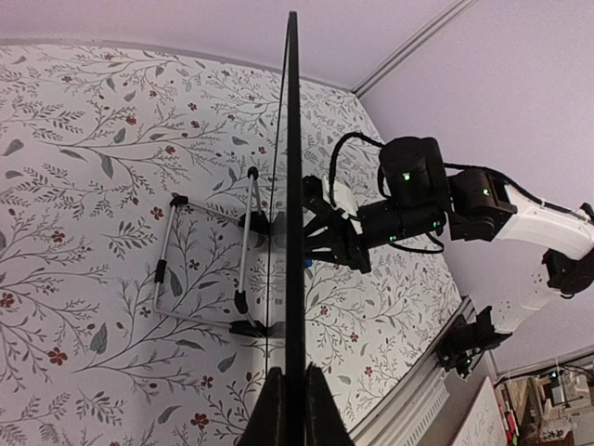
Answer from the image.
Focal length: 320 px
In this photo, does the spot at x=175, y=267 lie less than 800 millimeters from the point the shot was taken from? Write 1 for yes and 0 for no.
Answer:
1
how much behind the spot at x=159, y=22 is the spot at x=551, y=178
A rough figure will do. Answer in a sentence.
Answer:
Depth difference is 160 millimeters.
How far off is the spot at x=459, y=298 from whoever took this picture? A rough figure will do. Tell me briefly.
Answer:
Approximately 779 millimeters.
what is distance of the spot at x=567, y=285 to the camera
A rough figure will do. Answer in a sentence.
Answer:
That's 374 millimeters.
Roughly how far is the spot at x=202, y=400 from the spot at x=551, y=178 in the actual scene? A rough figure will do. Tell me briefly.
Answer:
880 millimeters or so.
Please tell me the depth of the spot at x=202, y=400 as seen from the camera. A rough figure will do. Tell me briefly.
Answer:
Looks like 297 millimeters.
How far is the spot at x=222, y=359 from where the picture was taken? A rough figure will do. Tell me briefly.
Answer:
335 millimeters from the camera.
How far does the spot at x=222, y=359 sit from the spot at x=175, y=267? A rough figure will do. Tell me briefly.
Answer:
Around 121 millimeters, point to point.
